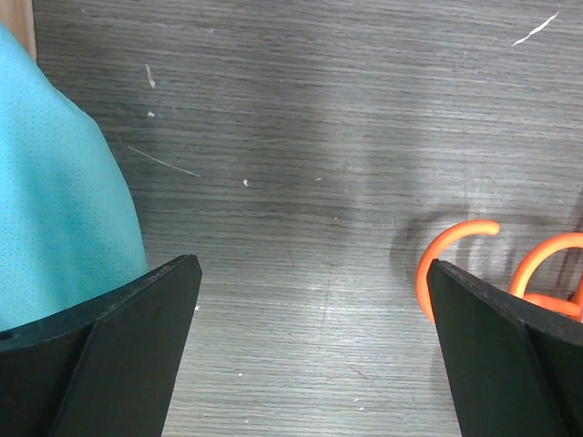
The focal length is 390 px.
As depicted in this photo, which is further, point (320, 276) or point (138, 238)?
point (320, 276)

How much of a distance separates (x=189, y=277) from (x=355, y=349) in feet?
0.382

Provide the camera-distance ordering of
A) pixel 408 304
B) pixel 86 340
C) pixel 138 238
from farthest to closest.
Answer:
pixel 408 304, pixel 138 238, pixel 86 340

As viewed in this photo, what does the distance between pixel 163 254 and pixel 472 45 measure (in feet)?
0.615

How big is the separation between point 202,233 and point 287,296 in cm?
5.6

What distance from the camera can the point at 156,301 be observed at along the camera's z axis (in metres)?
0.114

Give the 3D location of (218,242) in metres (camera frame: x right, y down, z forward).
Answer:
(-0.038, 0.013, 0.208)

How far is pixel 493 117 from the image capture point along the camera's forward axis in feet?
0.629

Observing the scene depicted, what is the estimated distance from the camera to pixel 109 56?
0.191m

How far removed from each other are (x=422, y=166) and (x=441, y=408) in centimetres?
14.3

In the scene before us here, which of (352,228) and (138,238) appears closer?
(138,238)

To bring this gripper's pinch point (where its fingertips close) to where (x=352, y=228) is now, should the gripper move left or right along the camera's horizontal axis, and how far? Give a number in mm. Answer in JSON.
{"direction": "right", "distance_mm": 24}

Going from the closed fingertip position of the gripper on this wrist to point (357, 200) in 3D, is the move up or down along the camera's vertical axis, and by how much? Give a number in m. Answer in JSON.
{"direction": "up", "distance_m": 0.028}

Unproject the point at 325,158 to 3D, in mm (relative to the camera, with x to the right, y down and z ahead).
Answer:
(17, -30, 198)

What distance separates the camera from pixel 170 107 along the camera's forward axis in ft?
0.640

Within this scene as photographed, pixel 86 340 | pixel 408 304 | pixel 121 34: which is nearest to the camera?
pixel 86 340

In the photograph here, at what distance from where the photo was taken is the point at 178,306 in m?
0.131

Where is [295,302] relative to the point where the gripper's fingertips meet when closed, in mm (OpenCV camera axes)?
(-5, 27, 65)

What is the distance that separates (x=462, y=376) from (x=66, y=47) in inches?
8.48

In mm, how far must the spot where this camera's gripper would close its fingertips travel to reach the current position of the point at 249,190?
69

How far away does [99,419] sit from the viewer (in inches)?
3.39

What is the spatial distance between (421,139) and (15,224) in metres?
0.171

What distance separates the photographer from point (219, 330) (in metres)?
0.218

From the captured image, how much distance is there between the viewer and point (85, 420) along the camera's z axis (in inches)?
3.20

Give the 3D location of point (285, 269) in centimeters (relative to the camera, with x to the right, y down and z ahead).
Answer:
(-0.3, 2.7, 21.0)

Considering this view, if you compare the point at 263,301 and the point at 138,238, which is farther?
the point at 263,301

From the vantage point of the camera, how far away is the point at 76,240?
0.454 ft
